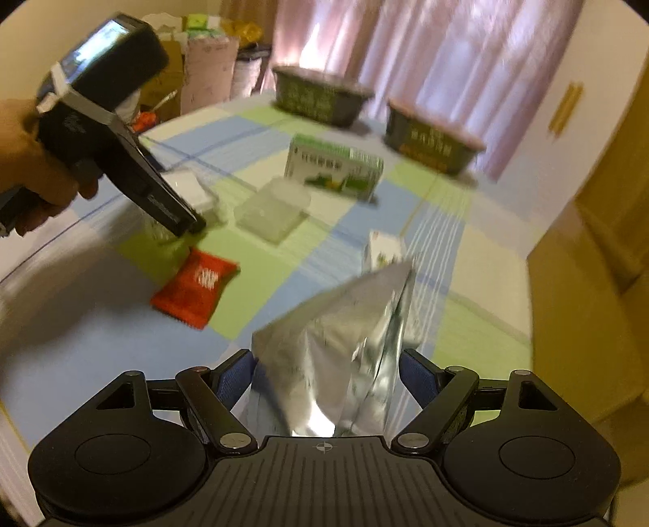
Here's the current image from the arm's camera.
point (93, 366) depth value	0.16 meters.
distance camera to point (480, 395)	0.08 meters.
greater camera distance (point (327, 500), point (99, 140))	Point (99, 140).
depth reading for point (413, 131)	0.48 meters.
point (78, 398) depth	0.14 meters.
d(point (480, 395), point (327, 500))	0.06 meters.
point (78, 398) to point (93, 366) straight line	0.03 meters.
